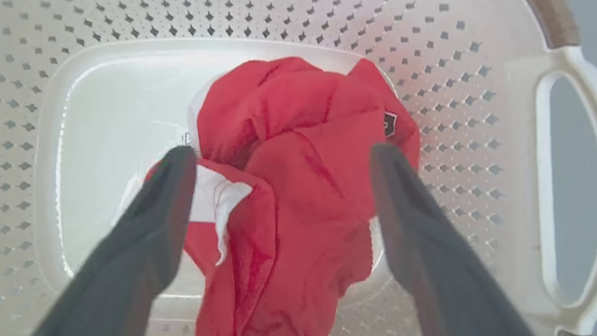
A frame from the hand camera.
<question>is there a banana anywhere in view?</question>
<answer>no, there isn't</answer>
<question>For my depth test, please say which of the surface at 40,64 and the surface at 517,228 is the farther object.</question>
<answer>The surface at 40,64</answer>
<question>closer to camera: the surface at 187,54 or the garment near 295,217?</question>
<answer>The garment near 295,217</answer>
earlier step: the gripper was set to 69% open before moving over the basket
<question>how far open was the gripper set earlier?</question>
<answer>69% open</answer>
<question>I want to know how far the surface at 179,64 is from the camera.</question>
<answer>0.325 metres</answer>
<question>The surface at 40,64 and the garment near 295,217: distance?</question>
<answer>0.185 metres</answer>
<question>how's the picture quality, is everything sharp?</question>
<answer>it's bright and a bit washed out, with the gripper fingers blurry up close.</answer>
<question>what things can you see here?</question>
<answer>a crumpled red cloth with a bit of white on it, a white basket with small holes and a handle, and two dark gripper fingers.</answer>
